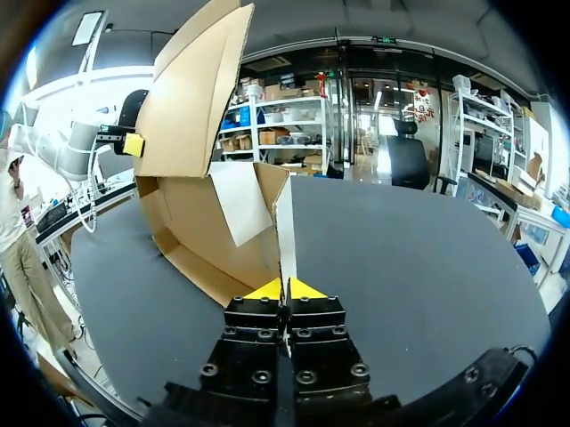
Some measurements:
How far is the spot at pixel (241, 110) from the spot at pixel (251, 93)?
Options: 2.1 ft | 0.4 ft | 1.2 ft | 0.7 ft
1.2 ft
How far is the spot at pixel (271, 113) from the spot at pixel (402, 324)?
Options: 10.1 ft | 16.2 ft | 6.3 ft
10.1 ft
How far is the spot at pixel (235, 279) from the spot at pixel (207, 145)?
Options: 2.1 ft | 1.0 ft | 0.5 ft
0.5 ft
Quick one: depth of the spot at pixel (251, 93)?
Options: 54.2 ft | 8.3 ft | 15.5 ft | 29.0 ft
8.3 ft
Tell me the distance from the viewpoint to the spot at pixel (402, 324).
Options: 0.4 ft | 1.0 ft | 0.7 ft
0.4 ft
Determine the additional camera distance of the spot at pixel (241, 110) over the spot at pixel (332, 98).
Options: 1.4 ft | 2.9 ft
1.4 ft
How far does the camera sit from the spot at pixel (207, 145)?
0.3 ft.
